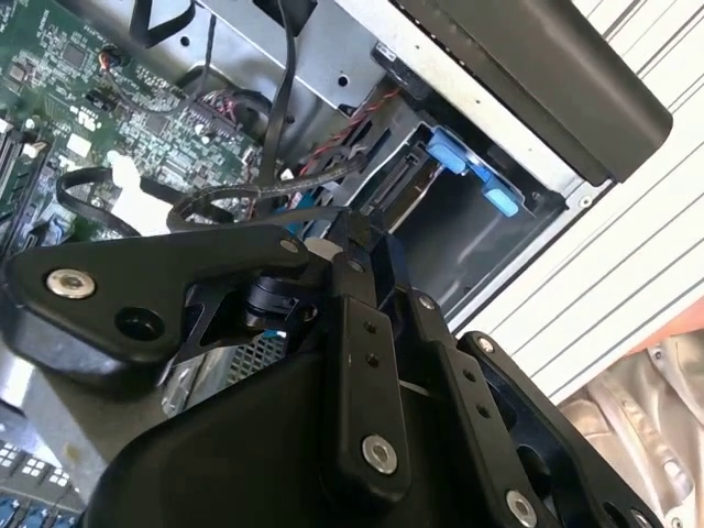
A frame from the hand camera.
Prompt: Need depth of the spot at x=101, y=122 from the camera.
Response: 289 millimetres, roughly.

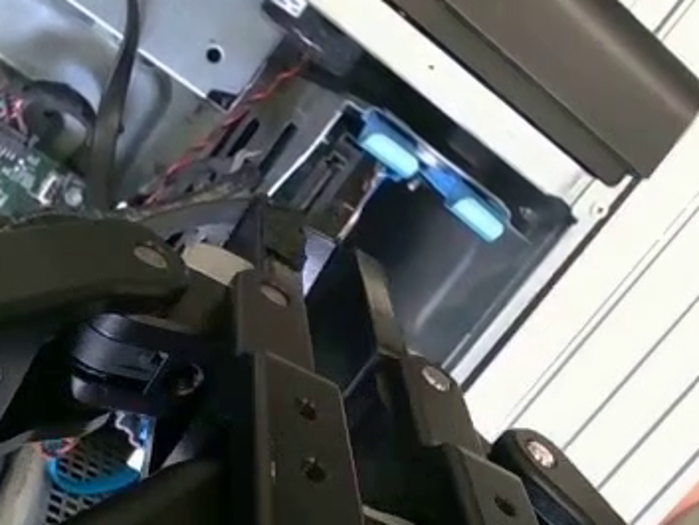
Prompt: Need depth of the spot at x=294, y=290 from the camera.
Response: 125 millimetres, roughly.

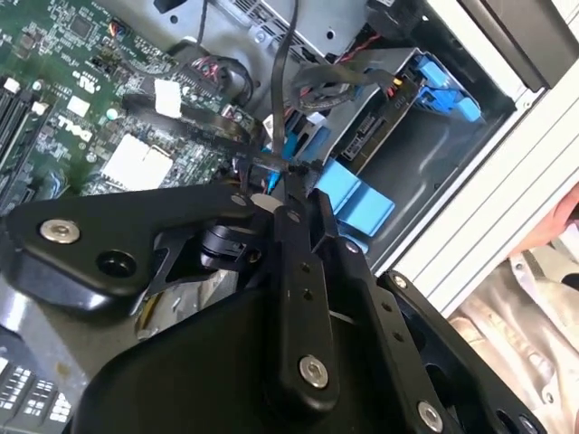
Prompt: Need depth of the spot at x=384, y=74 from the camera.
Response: 184 millimetres, roughly.

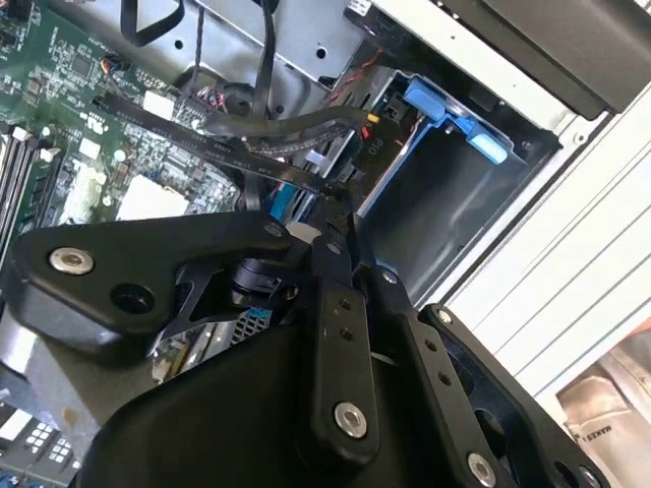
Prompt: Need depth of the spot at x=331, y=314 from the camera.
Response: 86 millimetres, roughly.

